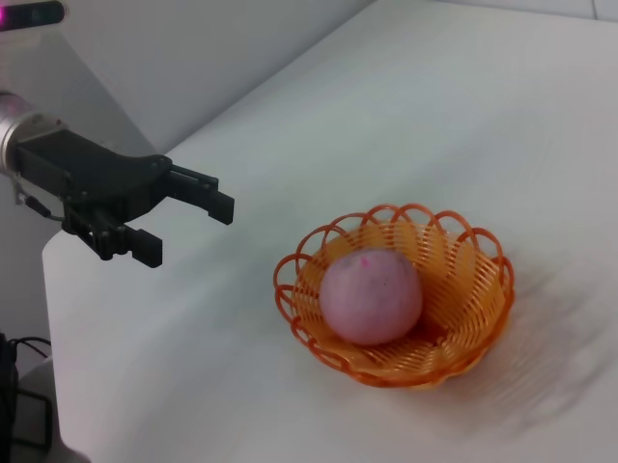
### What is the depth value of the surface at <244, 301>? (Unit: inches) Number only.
19.3

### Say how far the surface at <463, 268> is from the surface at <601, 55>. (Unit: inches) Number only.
10.2

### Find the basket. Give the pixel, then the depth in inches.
<473, 309>, 13.8 in

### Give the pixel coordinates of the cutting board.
not in this picture

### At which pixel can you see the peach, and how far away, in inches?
<372, 296>, 14.0 in

